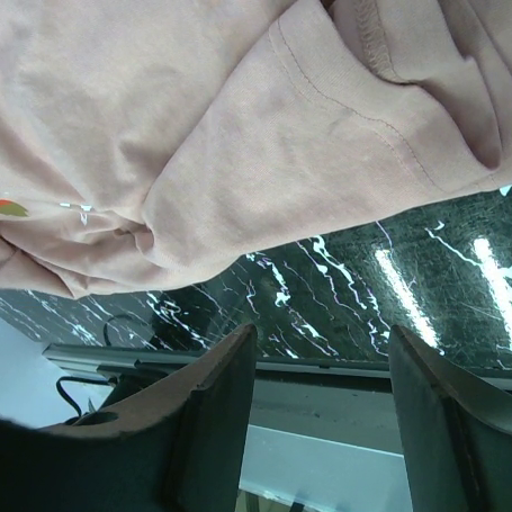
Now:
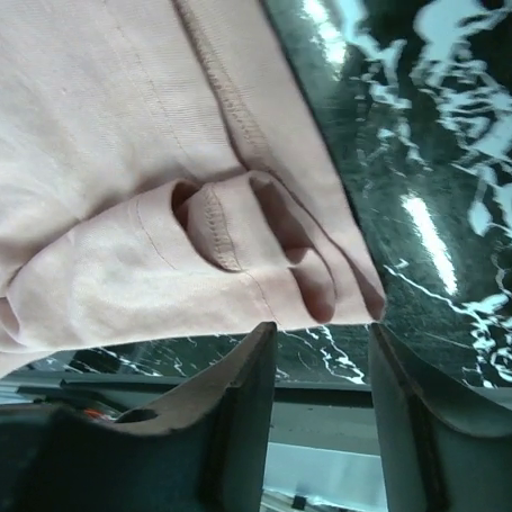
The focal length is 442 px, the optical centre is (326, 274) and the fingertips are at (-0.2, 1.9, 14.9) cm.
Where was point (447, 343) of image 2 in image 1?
[481, 315]
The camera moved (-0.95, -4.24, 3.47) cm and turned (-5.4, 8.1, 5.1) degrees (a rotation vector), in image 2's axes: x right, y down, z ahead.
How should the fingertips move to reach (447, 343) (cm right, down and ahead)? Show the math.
In image 1: (481, 315)
Lens distortion: small
Corrected for the turn = (481, 315) rotated by (5.4, -8.1, -5.1) degrees = (414, 262)
Shift in y = 262 − 343 = -81 px
Pixels from centre = 262 − 274 = -12 px
Depth = (focal length × move down − pixels from centre × move ahead) ÷ shift = (442 × (-4.24) − (-12) × 3.47) ÷ (-81) = (-1874.08 − (-41.64)) ÷ (-81) = -1832.44 ÷ (-81) = 22.6 cm
Right of the camera = (x − centre x) × depth ÷ focal length = (447 − 326) × 22.6 ÷ 442 = 6.2 cm
Down from the camera = (y − centre y) × depth ÷ focal length = (343 − 274) × 22.6 ÷ 442 = 3.5 cm
Offset = (right, down, depth) − fingertips = (6.2, 3.5, 22.6) − (-0.2, 1.9, 14.9) = (6.4, 1.6, 7.7) cm
Would closing now pinch that exact spot? no
